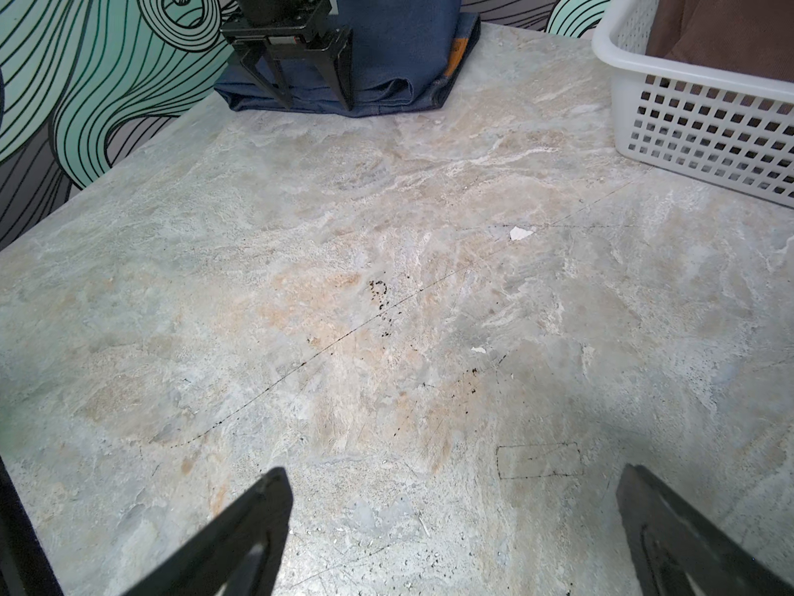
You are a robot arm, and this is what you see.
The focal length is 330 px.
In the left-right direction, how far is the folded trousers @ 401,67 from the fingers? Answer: left 2.3 in
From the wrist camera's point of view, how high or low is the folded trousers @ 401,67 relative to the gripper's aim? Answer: up 5.5 in
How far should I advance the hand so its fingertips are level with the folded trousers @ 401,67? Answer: 16.7 in
